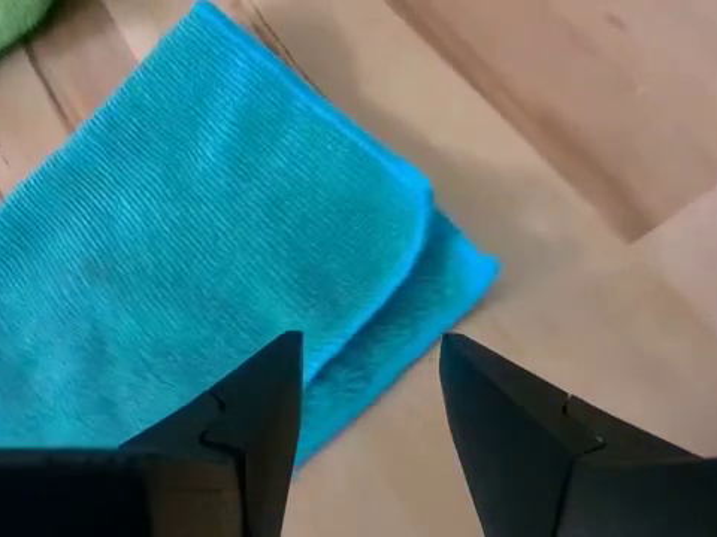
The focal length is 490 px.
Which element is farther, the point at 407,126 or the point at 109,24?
the point at 109,24

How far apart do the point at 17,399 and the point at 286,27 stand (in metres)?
0.168

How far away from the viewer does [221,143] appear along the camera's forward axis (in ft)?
0.552

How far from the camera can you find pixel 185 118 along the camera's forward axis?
17.3cm

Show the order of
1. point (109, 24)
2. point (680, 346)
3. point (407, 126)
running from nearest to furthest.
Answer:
point (680, 346) < point (407, 126) < point (109, 24)

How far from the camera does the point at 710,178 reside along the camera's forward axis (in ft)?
0.428

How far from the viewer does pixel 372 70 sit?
0.167 m

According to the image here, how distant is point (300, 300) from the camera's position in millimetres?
147

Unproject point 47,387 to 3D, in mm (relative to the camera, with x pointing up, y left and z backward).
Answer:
(-41, 109, -163)

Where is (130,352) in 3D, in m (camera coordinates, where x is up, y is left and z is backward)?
(-0.028, 0.077, -0.158)

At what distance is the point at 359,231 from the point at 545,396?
84mm

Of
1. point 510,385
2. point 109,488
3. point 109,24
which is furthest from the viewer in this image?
point 109,24

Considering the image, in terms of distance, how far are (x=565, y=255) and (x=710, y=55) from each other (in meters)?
0.072

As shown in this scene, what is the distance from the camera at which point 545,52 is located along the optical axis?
153 mm

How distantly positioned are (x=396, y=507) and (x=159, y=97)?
0.160 meters

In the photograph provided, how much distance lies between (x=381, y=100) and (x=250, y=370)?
112 millimetres

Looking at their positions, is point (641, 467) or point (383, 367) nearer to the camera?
point (641, 467)

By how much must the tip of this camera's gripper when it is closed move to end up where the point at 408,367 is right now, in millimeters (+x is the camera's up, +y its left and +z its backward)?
(-8, -9, -27)

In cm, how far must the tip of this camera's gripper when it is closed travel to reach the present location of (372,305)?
3.0

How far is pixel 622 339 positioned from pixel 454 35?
0.358 ft

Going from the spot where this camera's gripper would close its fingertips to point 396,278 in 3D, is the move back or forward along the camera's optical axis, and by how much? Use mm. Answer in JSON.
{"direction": "forward", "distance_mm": 30}

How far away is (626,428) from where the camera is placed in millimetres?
66

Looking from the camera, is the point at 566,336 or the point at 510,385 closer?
the point at 510,385

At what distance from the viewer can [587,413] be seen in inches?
2.76

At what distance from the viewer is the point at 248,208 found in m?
0.160

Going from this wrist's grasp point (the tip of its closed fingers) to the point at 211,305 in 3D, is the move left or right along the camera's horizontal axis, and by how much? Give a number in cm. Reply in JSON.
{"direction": "left", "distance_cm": 5.3}

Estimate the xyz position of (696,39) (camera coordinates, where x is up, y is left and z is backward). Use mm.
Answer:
(66, -97, -143)
